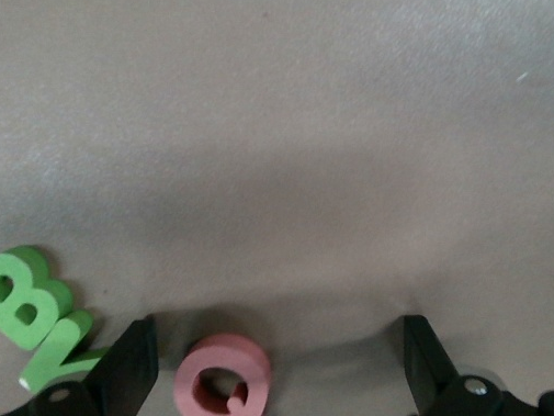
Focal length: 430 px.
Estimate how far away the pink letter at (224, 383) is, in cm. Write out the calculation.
True span ≈ 3.2 cm
Edges: (174, 383), (269, 383)
Span in the image = 269 − 174 = 95 px
Depth = focal length × true span ÷ span in the image = 430 × 3.2 ÷ 95 = 14.5 cm
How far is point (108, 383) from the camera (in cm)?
11.4
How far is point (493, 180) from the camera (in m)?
0.136
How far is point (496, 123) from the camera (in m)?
0.134
